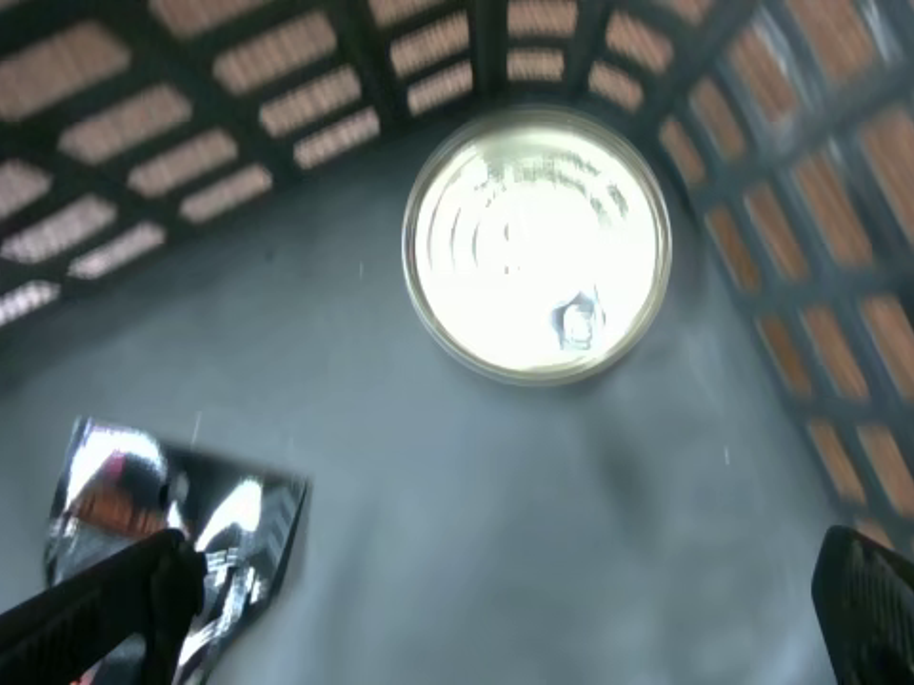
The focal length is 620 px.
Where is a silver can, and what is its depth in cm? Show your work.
Pixel: (537, 229)
Edge pixels: (536, 107), (536, 383)
Size in pixels = 383 - 107 = 276 px
True size: about 8.8 cm
Depth = focal length * true size / size in pixels = 620 * 8.8 / 276 = 19.8 cm
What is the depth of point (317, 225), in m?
0.20
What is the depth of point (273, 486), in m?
0.20
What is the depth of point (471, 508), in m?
0.21
